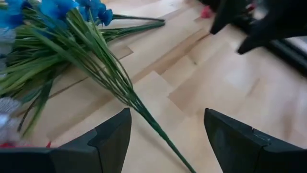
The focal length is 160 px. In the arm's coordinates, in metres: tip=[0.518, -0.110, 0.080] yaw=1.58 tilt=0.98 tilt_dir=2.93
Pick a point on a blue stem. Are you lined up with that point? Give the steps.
Blue stem: pixel (144, 115)
Where the gripper would land if it went straight down: (141, 143)
Gap right in the image ≈ -0.004 m
Gap up in the image ≈ 0.023 m
Image right, in the arm's axes = (cos(yaw), sin(yaw)) = (cos(1.58), sin(1.58)) = (-0.009, 1.000)
Image up, in the arm's axes = (-sin(yaw), cos(yaw)) = (-1.000, -0.009)
Move = gap right × image right + gap up × image up = -0.004 × (-0.009, 1.000) + 0.023 × (-1.000, -0.009) = (-0.023, -0.004) m
Goal = tip + move = (0.518, -0.110) + (-0.023, -0.004) = (0.495, -0.114) m
Length of the move = √((-0.023)² + (-0.004)²) = 0.023 m
Lined up (within 0.02 m)? 0.023 ≥ 0.02, so no
